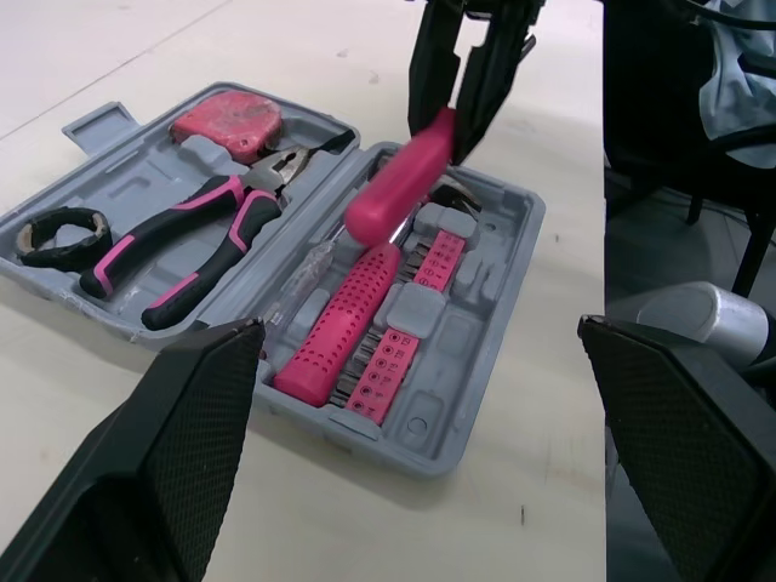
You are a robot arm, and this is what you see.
To grasp the pink-handled screwdriver, the gripper must open about 0.8 inches.
Measured in 3D, the distance from the pink-handled screwdriver to the tool case is 3.5 inches.
The z-distance from the camera to the tool case is 7.8 inches.
